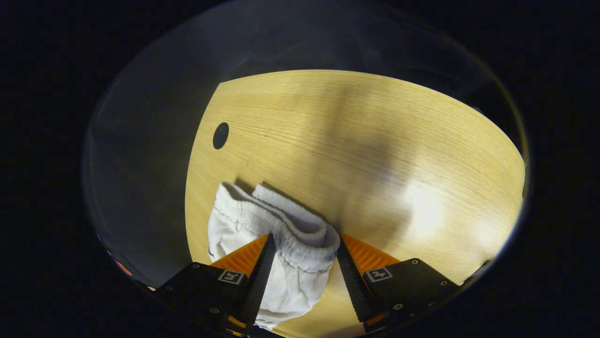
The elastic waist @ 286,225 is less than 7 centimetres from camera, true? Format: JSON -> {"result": false}
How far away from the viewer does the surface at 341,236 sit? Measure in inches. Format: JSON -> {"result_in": 5.1}
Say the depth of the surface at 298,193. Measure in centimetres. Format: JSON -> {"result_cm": 16.4}
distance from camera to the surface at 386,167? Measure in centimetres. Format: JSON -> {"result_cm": 12.2}
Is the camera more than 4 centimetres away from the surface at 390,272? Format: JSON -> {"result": true}
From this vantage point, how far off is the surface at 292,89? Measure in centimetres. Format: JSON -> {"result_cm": 17.9}
